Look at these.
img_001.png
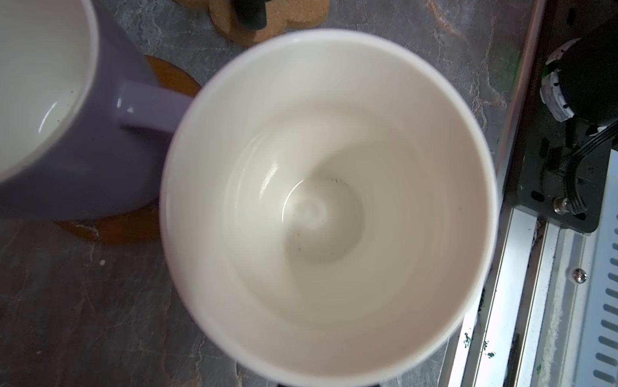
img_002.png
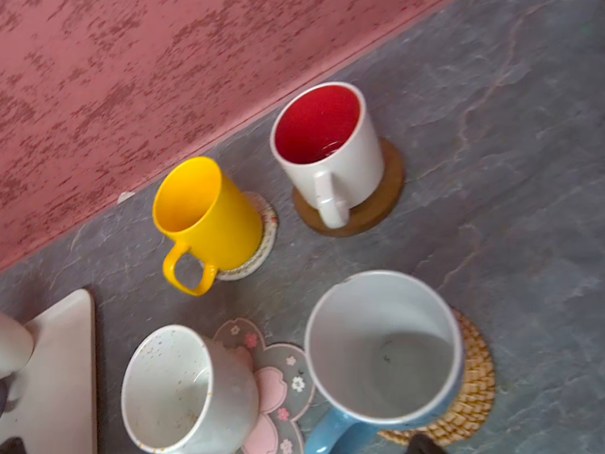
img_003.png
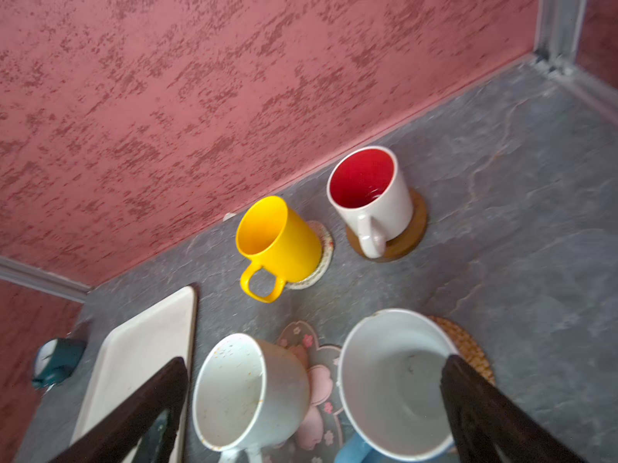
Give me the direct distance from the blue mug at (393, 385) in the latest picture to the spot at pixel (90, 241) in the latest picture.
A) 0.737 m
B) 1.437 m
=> A) 0.737 m
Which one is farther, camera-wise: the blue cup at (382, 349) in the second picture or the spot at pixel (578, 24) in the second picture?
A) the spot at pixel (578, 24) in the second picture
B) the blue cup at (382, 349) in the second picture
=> A) the spot at pixel (578, 24) in the second picture
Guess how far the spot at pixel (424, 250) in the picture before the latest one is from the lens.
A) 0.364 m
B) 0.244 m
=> A) 0.364 m
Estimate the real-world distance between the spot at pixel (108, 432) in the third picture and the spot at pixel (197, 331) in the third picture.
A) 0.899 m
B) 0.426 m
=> B) 0.426 m
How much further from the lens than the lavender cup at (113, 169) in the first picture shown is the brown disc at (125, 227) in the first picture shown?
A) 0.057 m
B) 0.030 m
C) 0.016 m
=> A) 0.057 m
